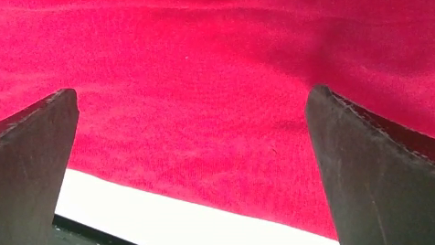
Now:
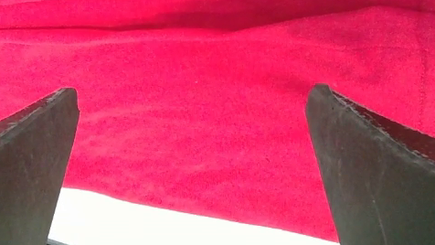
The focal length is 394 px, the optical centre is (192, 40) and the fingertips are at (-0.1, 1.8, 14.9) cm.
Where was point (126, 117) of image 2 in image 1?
[108, 94]
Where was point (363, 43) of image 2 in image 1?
[407, 15]
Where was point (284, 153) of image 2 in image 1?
[294, 144]
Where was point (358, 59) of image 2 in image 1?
[398, 37]
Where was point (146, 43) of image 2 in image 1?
[126, 9]
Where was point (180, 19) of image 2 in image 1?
out of view
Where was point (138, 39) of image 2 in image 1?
[116, 4]
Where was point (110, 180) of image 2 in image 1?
[95, 160]
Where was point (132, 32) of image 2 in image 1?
out of view
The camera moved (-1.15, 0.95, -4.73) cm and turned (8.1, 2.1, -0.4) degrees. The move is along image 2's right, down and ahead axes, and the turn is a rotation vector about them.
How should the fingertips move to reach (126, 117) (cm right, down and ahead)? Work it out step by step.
Match in image 1: (108, 94)
Lens distortion: small
Corrected for the turn = (108, 94) rotated by (-8.1, -2.1, 0.4) degrees = (89, 152)
Parallax in x = 89 - 126 = -37 px
Pixels from centre = 89 - 192 = -103 px
Depth = (focal length × move right - pixels from centre × move ahead) / parallax = (394 × (-1.15) - (-103) × (-4.73)) / (-37) = (-453.1 - 487.19) / (-37) = -940.29 / (-37) = 25.4 cm
Right of the camera = (x - centre x) × depth / focal length = (126 - 192) × 25.4 / 394 = -4.3 cm
Down from the camera = (y - centre y) × depth / focal length = (117 - 40) × 25.4 / 394 = 5.0 cm
Offset = (right, down, depth) - fingertips = (-4.3, 5.0, 25.4) - (-0.1, 1.8, 14.9) = (-4.2, 3.2, 10.5) cm
Between the fingers? no
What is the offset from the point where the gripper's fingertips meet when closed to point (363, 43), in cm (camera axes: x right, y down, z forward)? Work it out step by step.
Match in image 1: (407, 15)
Lens distortion: small
Corrected for the turn = (407, 15) rotated by (-8.1, -2.1, 0.4) degrees = (389, 72)
Parallax in y = 72 - 43 = 29 px
Pixels from centre = 72 - 40 = 32 px
Depth = (focal length × move down - pixels from centre × move ahead) / parallax = (394 × 0.95 - 32 × (-4.73)) / 29 = (374.3 - (-151.36)) / 29 = 525.66 / 29 = 18.1 cm
Right of the camera = (x - centre x) × depth / focal length = (363 - 192) × 18.1 / 394 = 7.9 cm
Down from the camera = (y - centre y) × depth / focal length = (43 - 40) × 18.1 / 394 = 0.1 cm
Offset = (right, down, depth) - fingertips = (7.9, 0.1, 18.1) - (-0.1, 1.8, 14.9) = (8.0, -1.7, 3.2) cm
Between the fingers? no
